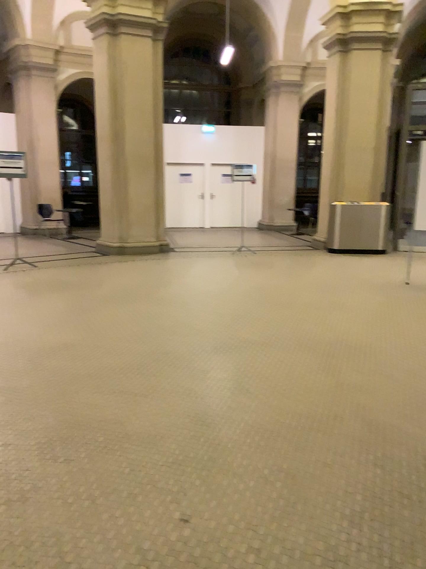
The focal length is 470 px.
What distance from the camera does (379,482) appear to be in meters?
2.19

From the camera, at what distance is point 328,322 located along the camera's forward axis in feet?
15.4

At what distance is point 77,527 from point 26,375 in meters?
1.68

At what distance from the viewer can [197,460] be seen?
7.70 feet

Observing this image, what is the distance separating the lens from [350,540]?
1828 mm

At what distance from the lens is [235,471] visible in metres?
2.26

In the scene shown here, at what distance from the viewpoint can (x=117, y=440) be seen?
2.52m

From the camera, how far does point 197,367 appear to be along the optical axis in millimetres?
3559

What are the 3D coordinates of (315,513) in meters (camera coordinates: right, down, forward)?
(0.43, 0.98, 1.97)

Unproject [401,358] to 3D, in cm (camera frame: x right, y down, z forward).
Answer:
(152, 64, 378)

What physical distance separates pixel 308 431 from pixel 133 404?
1.07 meters

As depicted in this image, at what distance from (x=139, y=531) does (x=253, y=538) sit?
45 centimetres

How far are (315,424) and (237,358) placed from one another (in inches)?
44.2

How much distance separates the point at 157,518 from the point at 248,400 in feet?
3.93

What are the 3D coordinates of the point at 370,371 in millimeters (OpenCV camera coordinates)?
(1183, 693, 3512)

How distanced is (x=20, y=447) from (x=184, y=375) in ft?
4.10

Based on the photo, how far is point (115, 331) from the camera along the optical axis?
4.34m

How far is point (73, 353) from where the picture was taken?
378cm
